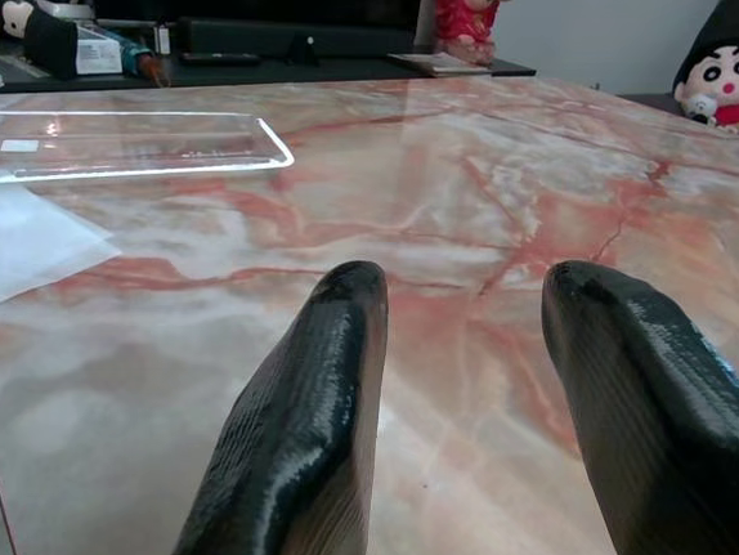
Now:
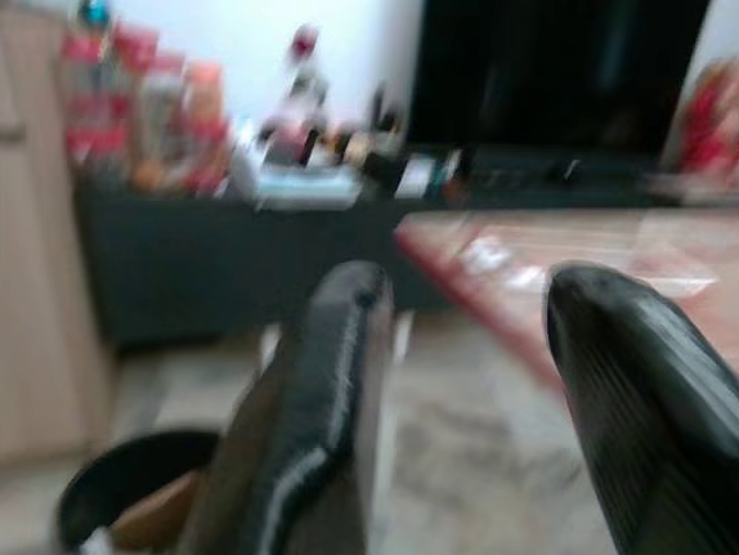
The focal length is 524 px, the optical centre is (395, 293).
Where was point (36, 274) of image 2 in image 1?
out of view
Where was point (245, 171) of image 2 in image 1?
out of view
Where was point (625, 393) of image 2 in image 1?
on the gripper
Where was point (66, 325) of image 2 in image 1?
out of view
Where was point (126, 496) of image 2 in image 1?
out of view
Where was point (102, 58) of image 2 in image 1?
out of view
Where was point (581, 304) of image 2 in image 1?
on the gripper
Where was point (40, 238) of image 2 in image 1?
out of view
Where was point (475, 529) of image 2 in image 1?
hidden
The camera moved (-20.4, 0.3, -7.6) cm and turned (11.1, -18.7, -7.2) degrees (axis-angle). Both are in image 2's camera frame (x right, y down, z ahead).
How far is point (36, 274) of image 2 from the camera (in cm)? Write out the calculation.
Match in image 1: out of view, so can't triangulate
Estimated depth ≈ 87.4 cm
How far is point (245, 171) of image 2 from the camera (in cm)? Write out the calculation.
Match in image 1: out of view, so can't triangulate
Estimated depth ≈ 113.9 cm
